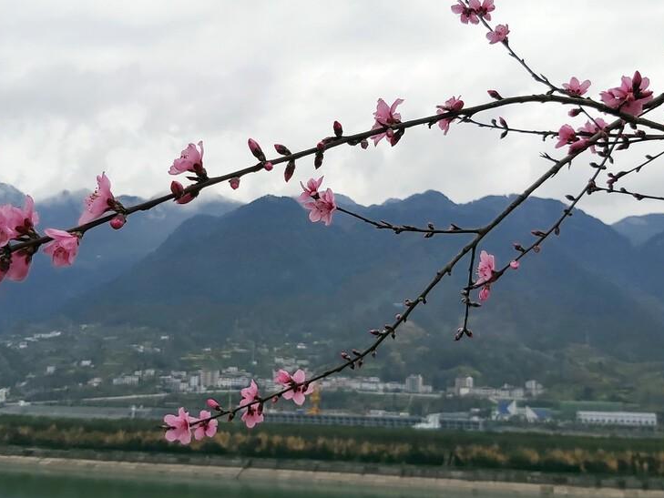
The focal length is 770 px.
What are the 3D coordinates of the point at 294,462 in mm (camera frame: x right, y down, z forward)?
(-1285, 7266, 26165)

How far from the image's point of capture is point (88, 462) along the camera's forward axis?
1058 inches

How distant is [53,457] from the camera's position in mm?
27748

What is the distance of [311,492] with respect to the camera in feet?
74.3

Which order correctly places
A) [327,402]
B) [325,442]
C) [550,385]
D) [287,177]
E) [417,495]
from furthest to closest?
[550,385] → [327,402] → [325,442] → [417,495] → [287,177]

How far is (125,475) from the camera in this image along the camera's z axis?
2539cm

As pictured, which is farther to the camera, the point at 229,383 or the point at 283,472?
the point at 229,383

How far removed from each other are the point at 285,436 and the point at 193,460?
4.22 metres

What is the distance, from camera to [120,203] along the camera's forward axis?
102 centimetres

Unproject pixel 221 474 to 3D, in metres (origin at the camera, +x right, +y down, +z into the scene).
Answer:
(-3.59, 7.33, 24.93)

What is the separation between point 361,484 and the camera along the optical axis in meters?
24.3

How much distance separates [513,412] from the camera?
5574 centimetres

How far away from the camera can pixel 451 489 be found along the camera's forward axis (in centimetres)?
2390

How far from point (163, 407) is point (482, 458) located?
36111 mm

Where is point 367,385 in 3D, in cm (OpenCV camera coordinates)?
(328, 1281, 7237)

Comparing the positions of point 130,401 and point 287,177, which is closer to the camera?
point 287,177

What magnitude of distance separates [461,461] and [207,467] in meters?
8.45

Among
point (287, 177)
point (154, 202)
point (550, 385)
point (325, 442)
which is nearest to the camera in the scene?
point (154, 202)

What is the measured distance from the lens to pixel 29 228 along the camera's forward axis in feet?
3.35

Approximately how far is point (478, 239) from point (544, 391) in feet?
243

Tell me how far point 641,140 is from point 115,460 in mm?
27762

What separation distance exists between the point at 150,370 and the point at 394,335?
80614 mm

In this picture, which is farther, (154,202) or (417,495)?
(417,495)
